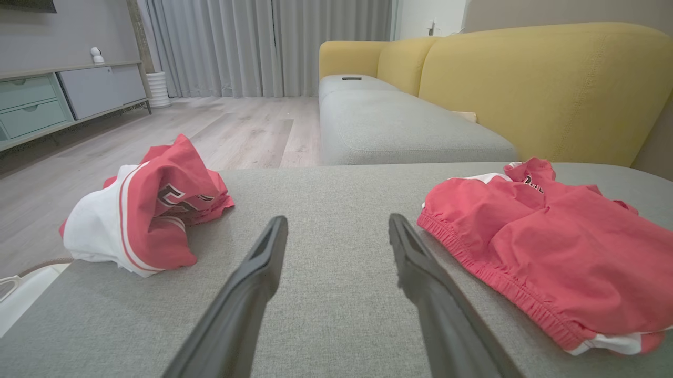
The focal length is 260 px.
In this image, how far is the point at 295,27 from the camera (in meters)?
3.317

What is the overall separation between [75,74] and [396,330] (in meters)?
2.617

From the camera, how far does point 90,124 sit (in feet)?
7.476

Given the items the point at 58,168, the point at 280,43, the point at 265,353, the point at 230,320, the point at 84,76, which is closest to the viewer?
the point at 230,320

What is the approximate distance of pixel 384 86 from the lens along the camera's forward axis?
181.3 cm

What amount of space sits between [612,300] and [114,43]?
3.791 meters

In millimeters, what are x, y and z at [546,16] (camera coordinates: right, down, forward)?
(912, -802, 1052)

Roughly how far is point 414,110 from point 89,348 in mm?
1073

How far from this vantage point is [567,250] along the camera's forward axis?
21.9 cm

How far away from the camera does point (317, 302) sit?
232 millimetres

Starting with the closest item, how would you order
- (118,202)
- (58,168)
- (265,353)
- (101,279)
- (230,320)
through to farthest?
(230,320), (265,353), (118,202), (101,279), (58,168)

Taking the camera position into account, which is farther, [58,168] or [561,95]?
[58,168]

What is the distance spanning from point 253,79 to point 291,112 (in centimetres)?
128.5

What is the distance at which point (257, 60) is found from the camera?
3476 mm

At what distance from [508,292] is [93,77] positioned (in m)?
2.788

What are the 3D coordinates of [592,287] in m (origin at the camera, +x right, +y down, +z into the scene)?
(0.208, 0.071, 0.198)

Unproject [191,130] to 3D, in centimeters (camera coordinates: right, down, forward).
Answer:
(-119.3, -57.7, 208.8)

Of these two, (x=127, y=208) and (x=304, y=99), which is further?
(x=304, y=99)

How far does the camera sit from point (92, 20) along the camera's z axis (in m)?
2.207

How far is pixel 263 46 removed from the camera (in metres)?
3.383

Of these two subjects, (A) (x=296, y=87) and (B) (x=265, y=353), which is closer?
(B) (x=265, y=353)

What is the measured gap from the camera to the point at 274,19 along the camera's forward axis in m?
3.248

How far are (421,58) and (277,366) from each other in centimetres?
186.9
